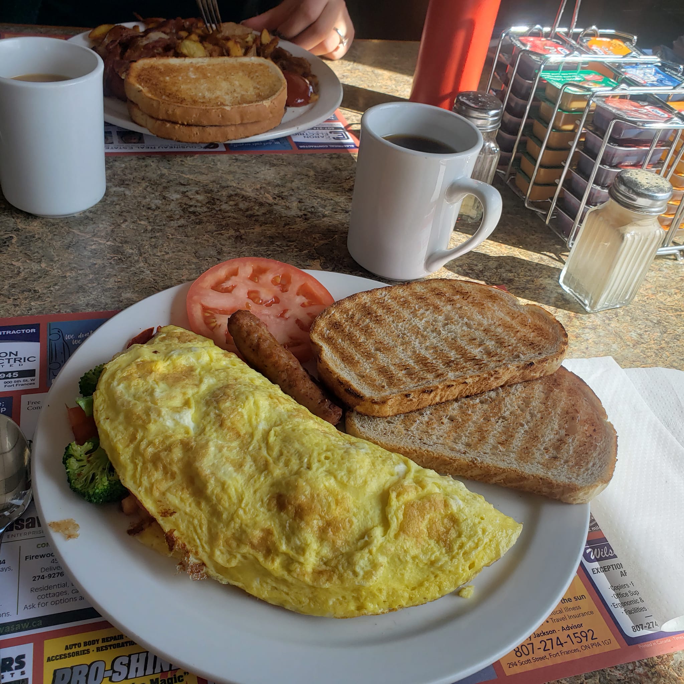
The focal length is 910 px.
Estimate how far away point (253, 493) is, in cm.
39.9
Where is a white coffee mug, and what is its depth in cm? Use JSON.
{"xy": [414, 192], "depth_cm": 54.1}
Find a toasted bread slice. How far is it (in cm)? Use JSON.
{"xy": [510, 438], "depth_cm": 47.1}
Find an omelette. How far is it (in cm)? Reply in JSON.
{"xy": [282, 486], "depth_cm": 40.0}
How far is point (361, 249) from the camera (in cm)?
58.7
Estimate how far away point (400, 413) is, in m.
0.48
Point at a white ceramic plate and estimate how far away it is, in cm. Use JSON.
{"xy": [291, 116], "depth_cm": 70.9}
